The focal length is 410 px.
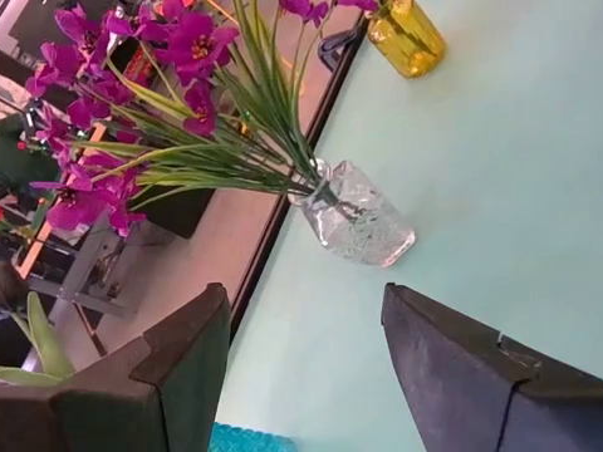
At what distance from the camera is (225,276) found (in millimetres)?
2259

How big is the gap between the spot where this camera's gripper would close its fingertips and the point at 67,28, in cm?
14.8

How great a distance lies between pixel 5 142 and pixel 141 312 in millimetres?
1467

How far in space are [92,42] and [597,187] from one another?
0.337 metres

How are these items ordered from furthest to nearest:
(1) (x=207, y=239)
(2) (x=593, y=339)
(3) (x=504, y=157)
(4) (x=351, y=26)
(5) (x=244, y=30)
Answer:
(1) (x=207, y=239)
(4) (x=351, y=26)
(3) (x=504, y=157)
(2) (x=593, y=339)
(5) (x=244, y=30)

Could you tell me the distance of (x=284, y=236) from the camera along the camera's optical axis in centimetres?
55.1

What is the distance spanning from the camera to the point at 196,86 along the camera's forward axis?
218 millimetres

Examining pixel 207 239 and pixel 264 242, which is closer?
pixel 264 242

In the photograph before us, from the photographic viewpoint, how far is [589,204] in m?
0.307

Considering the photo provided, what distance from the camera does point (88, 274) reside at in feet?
8.931

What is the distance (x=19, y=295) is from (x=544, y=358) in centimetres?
33.6

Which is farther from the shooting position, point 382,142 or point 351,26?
point 351,26

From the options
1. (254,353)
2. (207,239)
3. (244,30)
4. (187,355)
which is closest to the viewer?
(187,355)

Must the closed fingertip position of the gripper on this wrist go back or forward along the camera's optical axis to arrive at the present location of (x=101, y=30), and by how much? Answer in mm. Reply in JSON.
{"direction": "forward", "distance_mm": 52}

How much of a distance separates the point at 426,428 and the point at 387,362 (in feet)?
0.966

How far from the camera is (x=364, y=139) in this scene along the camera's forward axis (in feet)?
1.710

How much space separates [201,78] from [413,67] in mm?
346

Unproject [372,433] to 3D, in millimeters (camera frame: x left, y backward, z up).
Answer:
(-59, -343, -175)

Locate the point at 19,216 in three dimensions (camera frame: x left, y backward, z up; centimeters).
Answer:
(184.2, -250.7, 6.2)

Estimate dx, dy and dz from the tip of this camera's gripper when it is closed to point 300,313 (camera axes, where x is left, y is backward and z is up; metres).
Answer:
(0.003, -0.357, -0.080)

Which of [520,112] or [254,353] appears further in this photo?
[254,353]

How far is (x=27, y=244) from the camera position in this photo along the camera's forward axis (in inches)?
97.68

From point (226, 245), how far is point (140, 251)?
1258mm

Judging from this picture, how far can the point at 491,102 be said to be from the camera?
1.342 feet

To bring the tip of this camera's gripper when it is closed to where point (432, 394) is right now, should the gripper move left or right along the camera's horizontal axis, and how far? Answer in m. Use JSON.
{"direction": "right", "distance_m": 0.024}

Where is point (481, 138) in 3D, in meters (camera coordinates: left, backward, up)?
(-0.170, -0.398, 0.083)

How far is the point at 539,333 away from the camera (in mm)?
292
